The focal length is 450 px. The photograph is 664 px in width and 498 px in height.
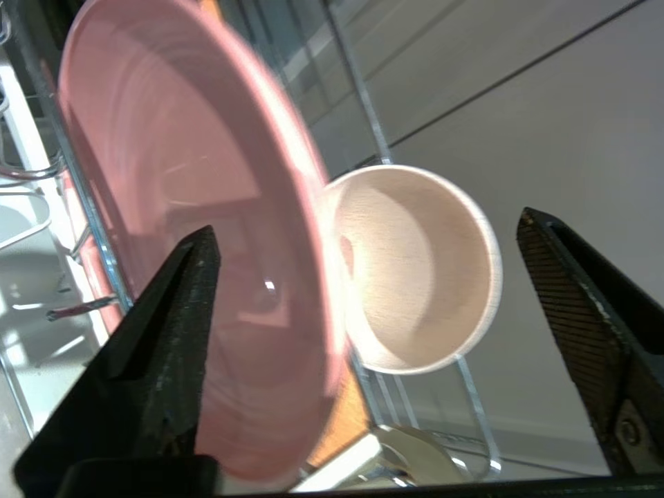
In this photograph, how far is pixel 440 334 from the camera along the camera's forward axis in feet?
0.857

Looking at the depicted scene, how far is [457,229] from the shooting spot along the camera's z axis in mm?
260

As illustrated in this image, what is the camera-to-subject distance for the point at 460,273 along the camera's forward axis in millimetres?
263

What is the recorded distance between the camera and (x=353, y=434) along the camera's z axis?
0.252 m

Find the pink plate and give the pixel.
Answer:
(187,228)

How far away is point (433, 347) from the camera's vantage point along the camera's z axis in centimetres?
25.9

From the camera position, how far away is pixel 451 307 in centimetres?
26.4

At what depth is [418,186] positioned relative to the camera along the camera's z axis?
0.261 meters
